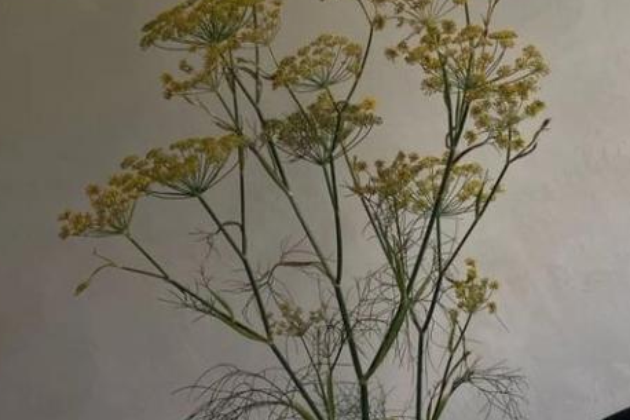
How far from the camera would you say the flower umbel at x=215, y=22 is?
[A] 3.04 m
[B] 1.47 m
[B]
